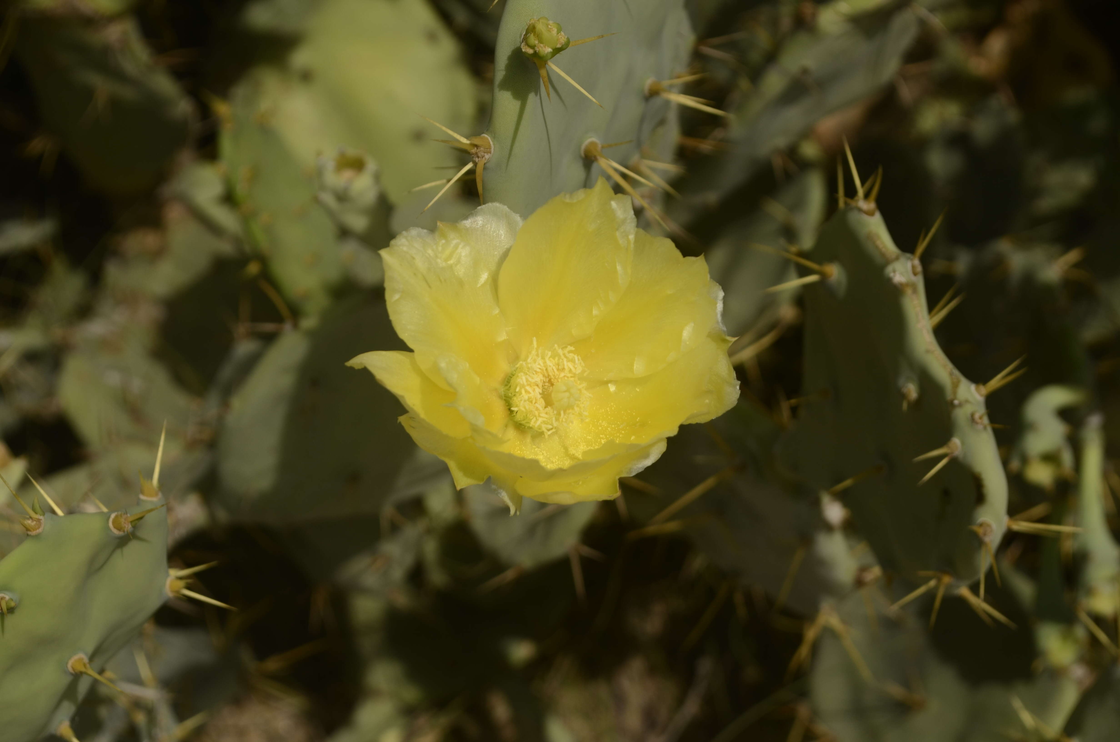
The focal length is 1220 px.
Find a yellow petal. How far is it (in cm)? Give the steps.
Pixel: (453, 292)
Edges: (446, 386), (455, 224)
Apparent size = sqrt((455 - 446)**2 + (386 - 224)**2) = 162 px
True size ~ 3.1 cm
Distance from the camera = focal length * true size / apparent size = 1220 * 3.1 / 162 = 23.3 cm
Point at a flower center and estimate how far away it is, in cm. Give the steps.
Pixel: (546, 388)
Edges: (521, 425), (572, 350)
Apparent size = sqrt((572 - 521)**2 + (425 - 350)**2) = 91 px
True size ~ 1.9 cm
Distance from the camera = focal length * true size / apparent size = 1220 * 1.9 / 91 = 25.5 cm
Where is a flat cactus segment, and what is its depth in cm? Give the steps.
Pixel: (894, 410)
Edges: (833, 219), (958, 578)
Apparent size = sqrt((958 - 833)**2 + (578 - 219)**2) = 380 px
True size ~ 8.6 cm
Distance from the camera = focal length * true size / apparent size = 1220 * 8.6 / 380 = 27.6 cm
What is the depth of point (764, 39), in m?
0.370
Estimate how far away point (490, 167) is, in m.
0.229
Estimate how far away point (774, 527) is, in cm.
32.9
